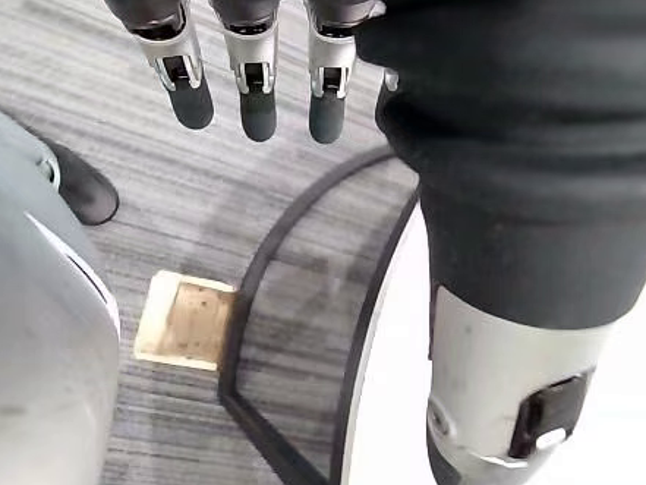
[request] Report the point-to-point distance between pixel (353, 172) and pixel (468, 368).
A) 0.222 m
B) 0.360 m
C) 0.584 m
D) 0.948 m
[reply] C) 0.584 m
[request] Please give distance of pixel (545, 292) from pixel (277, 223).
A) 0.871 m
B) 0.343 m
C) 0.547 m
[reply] C) 0.547 m
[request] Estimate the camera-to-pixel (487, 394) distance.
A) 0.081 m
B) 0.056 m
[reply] A) 0.081 m
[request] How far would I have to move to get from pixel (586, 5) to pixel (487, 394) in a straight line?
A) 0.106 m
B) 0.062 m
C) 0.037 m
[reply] B) 0.062 m
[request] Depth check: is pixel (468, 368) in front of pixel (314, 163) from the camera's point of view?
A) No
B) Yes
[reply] B) Yes
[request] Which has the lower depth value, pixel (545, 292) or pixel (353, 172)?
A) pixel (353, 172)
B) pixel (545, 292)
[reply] B) pixel (545, 292)
